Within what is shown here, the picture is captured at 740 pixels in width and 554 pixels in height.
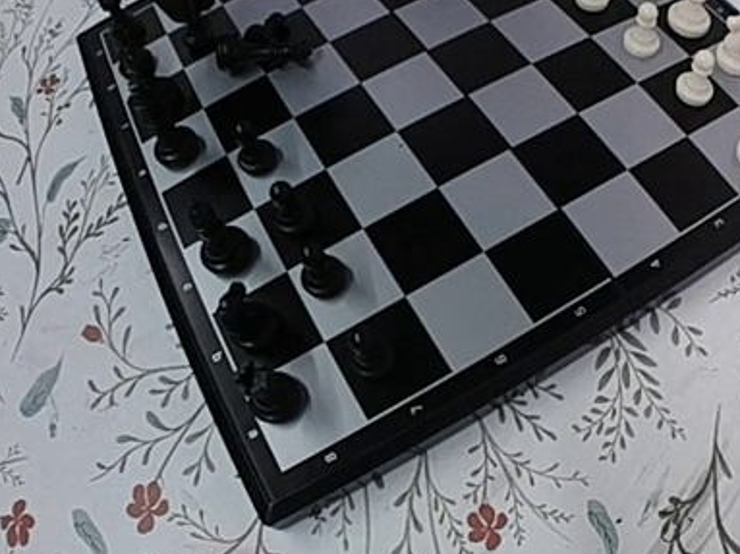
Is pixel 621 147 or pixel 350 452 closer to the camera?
pixel 350 452

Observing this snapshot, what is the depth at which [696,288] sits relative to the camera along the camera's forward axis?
0.22m

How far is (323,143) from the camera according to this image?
25.8cm

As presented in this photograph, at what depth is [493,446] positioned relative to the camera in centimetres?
21.4

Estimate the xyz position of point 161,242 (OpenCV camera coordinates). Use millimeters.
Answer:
(-83, -14, 253)

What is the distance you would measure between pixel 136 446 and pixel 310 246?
102 millimetres

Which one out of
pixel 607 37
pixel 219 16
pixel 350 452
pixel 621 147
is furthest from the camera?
pixel 219 16

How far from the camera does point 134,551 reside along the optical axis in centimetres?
21.8

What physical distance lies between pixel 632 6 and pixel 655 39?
29 millimetres

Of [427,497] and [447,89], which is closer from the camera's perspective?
[427,497]

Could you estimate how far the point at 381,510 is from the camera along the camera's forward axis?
211 millimetres

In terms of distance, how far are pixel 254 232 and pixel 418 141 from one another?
72 mm

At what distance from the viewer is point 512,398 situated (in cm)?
22.0

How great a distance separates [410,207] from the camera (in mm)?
239

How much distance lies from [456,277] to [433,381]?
38mm

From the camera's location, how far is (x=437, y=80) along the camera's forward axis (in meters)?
0.26

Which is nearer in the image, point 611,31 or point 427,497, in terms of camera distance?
point 427,497

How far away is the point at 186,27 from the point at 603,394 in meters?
0.26

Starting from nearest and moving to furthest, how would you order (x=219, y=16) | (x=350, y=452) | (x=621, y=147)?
1. (x=350, y=452)
2. (x=621, y=147)
3. (x=219, y=16)

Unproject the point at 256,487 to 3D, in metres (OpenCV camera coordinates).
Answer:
(-0.038, 0.068, 0.206)

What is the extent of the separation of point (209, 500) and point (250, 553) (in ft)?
0.08

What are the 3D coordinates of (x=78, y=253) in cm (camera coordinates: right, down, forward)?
(-13.2, -1.1, 27.9)

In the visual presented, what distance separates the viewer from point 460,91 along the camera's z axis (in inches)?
10.17
